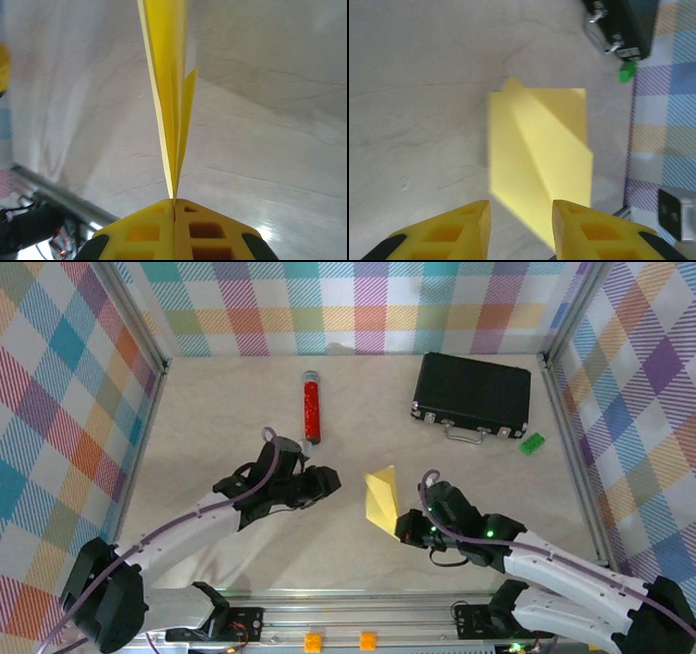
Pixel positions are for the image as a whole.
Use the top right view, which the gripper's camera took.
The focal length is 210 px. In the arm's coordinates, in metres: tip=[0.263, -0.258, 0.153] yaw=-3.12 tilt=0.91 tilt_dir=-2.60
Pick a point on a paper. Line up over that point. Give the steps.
Paper: pixel (539, 162)
Where the gripper would land: (402, 167)
Gap right in the picture ≈ 0.086 m
Gap up in the picture ≈ 0.001 m
Picture right, in the arm's axes = (cos(yaw), sin(yaw)) = (cos(-3.12), sin(-3.12)) = (-1.000, -0.022)
Picture up, in the arm's axes = (-sin(yaw), cos(yaw)) = (0.022, -1.000)
Move = gap right * picture right + gap up * picture up = 0.086 * (-1.000, -0.022) + 0.001 * (0.022, -1.000) = (-0.086, -0.003) m
New position = tip + move = (0.263, -0.258) + (-0.086, -0.003) = (0.177, -0.261) m
Distance to move = sqrt((-0.086)^2 + (-0.003)^2) = 0.086 m
Lined up already (within 0.02 m)? 0.086 >= 0.02, so no
